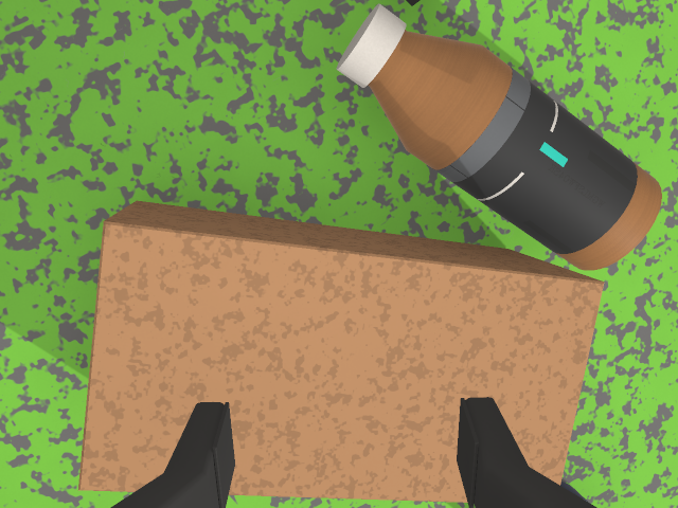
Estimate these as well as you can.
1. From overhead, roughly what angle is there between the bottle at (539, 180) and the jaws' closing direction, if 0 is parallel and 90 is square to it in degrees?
About 34°.
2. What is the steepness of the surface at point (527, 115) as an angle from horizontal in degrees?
About 16°.
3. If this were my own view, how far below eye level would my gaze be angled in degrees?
About 75°.
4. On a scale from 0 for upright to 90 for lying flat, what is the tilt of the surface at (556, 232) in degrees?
About 35°.
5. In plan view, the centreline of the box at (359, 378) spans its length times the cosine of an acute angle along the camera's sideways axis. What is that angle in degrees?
About 9°.
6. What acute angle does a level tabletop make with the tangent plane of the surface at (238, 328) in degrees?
About 0°.
